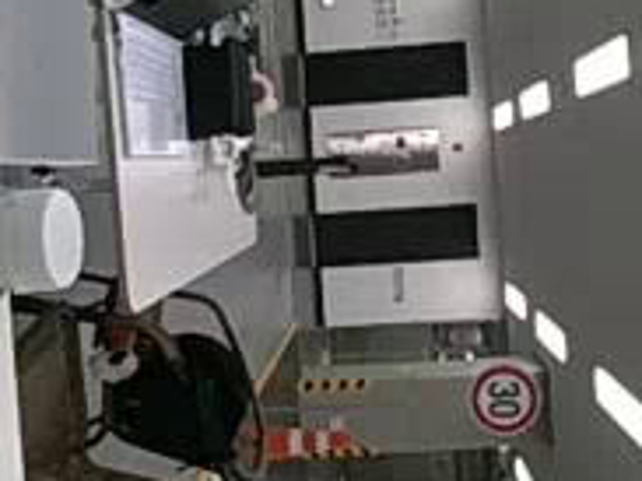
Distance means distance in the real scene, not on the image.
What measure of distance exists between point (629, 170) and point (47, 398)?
12.524 feet

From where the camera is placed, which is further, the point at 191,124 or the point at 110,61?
the point at 191,124

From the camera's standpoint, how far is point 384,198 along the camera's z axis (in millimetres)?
7223

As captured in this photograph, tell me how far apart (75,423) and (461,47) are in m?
6.017

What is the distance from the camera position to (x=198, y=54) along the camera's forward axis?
159.0 cm

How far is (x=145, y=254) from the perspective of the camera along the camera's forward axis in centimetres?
129.5

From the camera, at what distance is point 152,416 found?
1.762 metres

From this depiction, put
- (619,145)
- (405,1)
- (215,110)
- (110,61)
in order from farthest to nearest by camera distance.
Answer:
(405,1), (619,145), (215,110), (110,61)

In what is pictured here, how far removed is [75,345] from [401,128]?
582.5 cm

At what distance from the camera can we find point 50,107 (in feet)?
1.946

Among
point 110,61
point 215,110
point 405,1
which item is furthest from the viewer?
point 405,1

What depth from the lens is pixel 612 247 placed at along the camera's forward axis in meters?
4.788

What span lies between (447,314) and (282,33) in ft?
10.141

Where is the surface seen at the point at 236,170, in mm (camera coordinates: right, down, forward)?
(-228, -194, 2073)

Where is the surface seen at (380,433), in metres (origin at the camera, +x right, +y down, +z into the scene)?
(0.405, 1.293, 5.255)

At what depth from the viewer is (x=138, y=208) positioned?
1286 mm

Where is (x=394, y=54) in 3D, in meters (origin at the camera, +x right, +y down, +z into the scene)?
(0.684, -1.731, 6.948)

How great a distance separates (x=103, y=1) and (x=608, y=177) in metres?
4.151

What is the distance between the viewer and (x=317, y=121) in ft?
23.492

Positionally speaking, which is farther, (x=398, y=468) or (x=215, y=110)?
(x=398, y=468)

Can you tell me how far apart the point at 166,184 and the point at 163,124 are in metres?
0.114

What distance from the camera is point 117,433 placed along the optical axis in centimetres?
181.2
